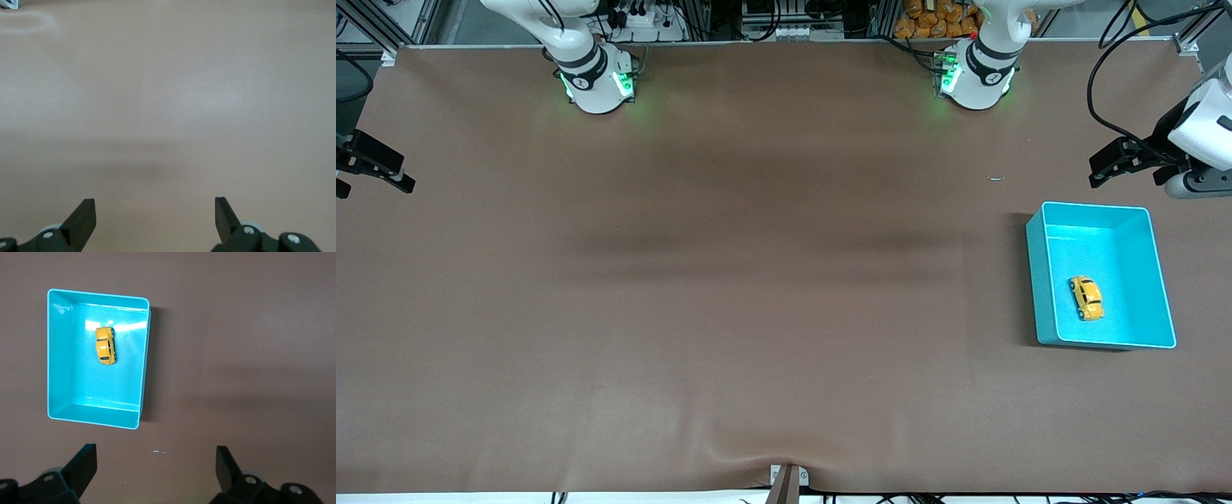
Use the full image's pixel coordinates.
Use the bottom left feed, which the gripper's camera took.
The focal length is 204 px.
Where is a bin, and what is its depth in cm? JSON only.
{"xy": [144, 357], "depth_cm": 50.0}
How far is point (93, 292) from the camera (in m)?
0.560
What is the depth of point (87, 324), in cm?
57.9
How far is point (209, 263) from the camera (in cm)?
53.3
